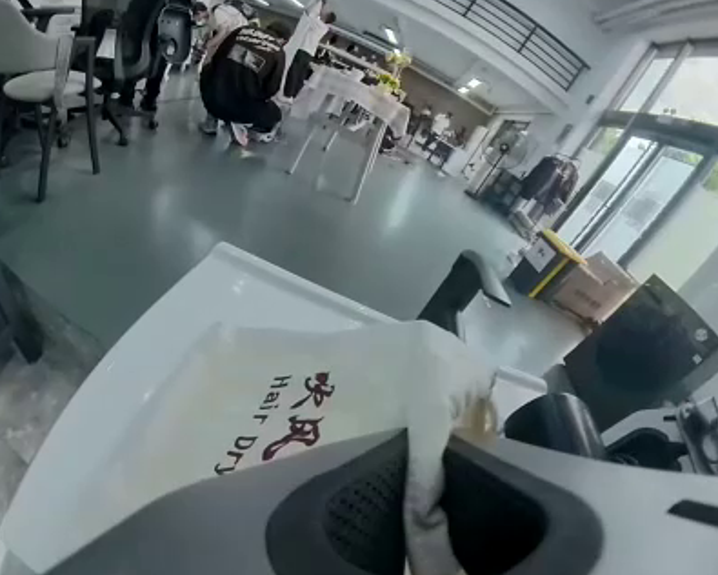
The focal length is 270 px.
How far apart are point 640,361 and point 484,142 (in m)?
6.047

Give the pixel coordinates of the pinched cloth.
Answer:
(437,570)

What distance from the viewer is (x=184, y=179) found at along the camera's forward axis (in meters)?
1.342

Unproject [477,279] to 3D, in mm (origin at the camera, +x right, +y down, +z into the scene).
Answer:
(119, -9, 259)

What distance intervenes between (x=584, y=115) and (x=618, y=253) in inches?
111.70

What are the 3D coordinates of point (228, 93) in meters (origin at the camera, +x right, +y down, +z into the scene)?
(-0.916, -1.261, 1.584)

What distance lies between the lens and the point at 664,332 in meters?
0.854

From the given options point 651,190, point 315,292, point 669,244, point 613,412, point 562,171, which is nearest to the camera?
point 315,292

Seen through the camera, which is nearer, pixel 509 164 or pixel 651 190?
pixel 651 190

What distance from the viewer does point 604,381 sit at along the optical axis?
1095mm

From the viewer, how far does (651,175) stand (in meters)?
2.010

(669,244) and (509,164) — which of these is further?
(509,164)

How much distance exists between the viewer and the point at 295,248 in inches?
50.29

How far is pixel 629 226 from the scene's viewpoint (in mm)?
2207

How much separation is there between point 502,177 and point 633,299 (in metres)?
4.317

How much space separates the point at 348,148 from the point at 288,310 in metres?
3.258

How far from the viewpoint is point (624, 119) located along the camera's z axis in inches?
100.16

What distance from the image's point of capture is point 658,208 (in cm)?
184.2
